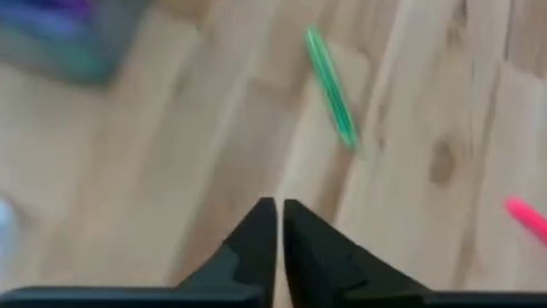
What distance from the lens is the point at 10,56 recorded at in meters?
0.214

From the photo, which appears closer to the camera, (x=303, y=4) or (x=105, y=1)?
(x=105, y=1)

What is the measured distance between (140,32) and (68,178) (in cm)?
10.6

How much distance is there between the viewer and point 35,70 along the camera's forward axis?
8.53 inches

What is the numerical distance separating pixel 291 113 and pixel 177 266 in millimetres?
124

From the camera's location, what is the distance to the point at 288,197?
0.234 m

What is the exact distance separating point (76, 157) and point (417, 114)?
234mm

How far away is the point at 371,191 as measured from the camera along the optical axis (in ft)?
0.807

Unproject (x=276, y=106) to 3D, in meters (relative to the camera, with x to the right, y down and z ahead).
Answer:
(0.001, -0.032, 0.246)

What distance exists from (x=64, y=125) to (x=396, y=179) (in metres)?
0.221

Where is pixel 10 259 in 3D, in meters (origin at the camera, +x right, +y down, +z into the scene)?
(-0.150, 0.060, 0.192)

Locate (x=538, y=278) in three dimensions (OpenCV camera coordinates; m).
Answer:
(0.184, 0.087, 0.257)

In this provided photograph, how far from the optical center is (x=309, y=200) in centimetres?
23.6

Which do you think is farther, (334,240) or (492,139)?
(492,139)

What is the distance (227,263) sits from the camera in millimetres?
65

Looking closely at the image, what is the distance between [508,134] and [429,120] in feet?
0.214

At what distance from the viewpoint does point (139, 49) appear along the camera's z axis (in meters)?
0.234

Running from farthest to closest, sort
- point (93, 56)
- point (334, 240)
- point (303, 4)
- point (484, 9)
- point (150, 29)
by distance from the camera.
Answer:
point (484, 9) > point (303, 4) > point (150, 29) > point (93, 56) > point (334, 240)

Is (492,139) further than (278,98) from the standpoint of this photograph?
Yes

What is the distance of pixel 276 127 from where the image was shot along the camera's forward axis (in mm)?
242

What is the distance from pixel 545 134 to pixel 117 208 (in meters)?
0.315

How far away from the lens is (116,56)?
22.2 centimetres

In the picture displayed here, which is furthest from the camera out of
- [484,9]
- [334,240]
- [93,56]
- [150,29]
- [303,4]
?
[484,9]
